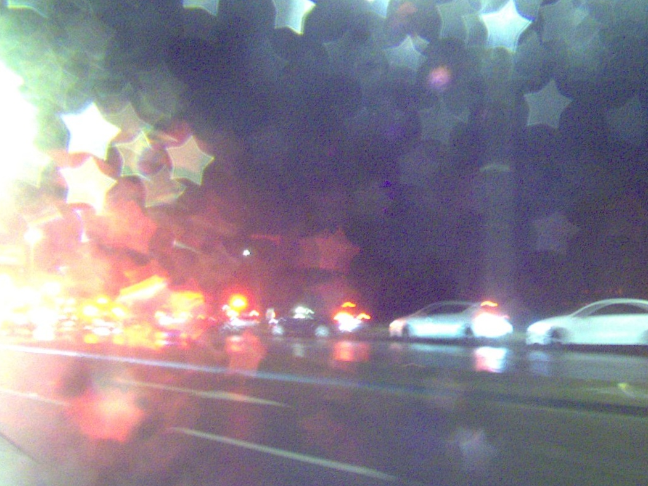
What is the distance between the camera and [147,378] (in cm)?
1231

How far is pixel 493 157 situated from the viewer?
362 inches

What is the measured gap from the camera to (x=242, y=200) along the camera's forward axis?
3795 centimetres

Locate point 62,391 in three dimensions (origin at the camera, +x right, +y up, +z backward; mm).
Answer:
(-4581, -2546, -11037)

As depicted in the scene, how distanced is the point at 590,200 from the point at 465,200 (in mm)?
7625

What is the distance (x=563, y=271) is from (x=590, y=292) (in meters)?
2.53

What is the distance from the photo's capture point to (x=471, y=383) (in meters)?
8.99

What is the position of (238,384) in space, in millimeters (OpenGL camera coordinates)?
(-1507, -2435, -10864)

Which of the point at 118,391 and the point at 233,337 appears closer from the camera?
the point at 118,391

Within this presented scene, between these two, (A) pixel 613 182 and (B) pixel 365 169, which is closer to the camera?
(A) pixel 613 182

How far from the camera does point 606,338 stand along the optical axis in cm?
1586

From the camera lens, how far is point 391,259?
148ft

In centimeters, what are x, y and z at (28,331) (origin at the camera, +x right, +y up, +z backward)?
(-1424, -419, -3065)

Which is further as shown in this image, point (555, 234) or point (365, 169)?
point (365, 169)

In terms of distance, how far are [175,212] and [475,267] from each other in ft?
71.2

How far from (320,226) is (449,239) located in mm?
17451

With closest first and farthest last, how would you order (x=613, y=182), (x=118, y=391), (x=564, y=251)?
(x=118, y=391), (x=613, y=182), (x=564, y=251)

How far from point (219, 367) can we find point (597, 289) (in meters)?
24.3

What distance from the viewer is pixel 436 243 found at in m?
36.9

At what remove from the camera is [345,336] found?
23549 mm

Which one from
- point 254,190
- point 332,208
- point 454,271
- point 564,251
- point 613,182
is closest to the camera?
point 613,182

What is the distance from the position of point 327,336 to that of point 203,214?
24471 mm

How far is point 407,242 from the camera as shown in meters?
46.3
